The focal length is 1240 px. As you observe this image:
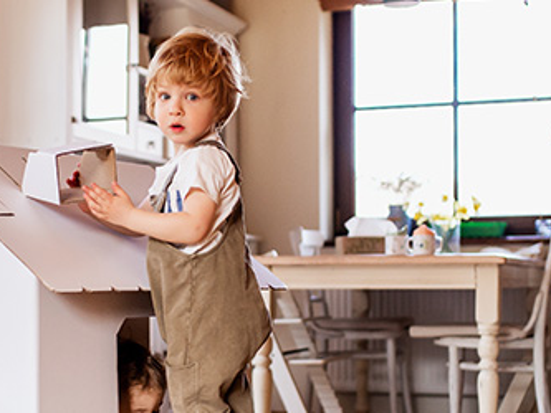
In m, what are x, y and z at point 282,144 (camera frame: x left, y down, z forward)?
(-0.03, -0.29, 5.79)

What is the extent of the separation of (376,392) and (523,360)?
0.73 metres

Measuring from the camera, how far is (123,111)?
172 inches

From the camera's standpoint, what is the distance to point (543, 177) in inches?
224

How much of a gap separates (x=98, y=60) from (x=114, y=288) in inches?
105

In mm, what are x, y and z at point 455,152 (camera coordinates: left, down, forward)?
(-827, -248, 5809)

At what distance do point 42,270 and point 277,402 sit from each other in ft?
14.2

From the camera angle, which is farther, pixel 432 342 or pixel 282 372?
pixel 432 342

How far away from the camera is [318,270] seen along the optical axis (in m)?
3.85

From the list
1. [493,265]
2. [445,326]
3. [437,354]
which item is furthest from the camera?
[437,354]

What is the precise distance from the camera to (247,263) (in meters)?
1.76

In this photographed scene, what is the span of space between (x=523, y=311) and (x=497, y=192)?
550 mm

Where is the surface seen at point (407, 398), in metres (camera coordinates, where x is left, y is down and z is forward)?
(-0.57, 0.83, 5.44)

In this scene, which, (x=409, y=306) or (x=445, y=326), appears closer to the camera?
(x=445, y=326)

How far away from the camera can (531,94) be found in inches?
226

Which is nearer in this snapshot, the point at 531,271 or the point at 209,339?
the point at 209,339

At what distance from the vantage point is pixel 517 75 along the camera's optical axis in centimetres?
576

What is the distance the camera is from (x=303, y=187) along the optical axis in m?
5.76

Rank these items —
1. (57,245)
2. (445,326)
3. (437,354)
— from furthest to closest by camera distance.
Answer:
(437,354) → (445,326) → (57,245)

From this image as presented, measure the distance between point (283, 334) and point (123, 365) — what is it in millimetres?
3837

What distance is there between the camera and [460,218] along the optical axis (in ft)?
17.0

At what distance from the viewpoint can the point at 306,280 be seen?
12.7 feet

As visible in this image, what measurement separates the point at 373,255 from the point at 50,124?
113 cm
